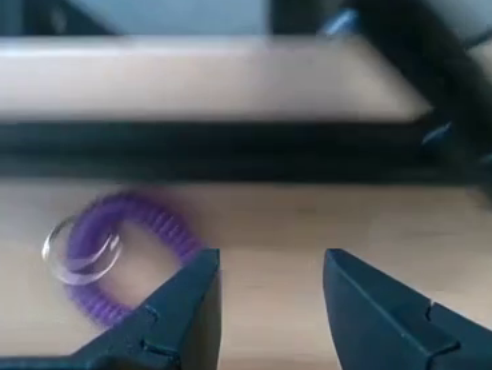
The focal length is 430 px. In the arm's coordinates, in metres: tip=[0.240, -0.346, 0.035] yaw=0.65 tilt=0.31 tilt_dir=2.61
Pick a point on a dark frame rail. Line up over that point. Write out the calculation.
Dark frame rail: at (203, 150)
Where the gripper would land: (283, 236)
Offset right in the picture ≈ -0.025 m
Offset up in the picture ≈ 0.029 m
Picture right, in the arm's axes = (cos(yaw), sin(yaw)) = (cos(0.65), sin(0.65)) = (0.796, 0.605)
Picture up, in the arm's axes = (-sin(yaw), cos(yaw)) = (-0.605, 0.796)
Move = offset right · picture right + offset up · picture up = -0.025 · (0.796, 0.605) + 0.029 · (-0.605, 0.796) = (-0.037, 0.008) m
Goal = tip + move = (0.240, -0.346) + (-0.037, 0.008) = (0.203, -0.338) m
Length of the move = √((-0.037)² + 0.008²) = 0.038 m
Lined up before moving (within 0.02 m)? 0.038 ≥ 0.02, so no
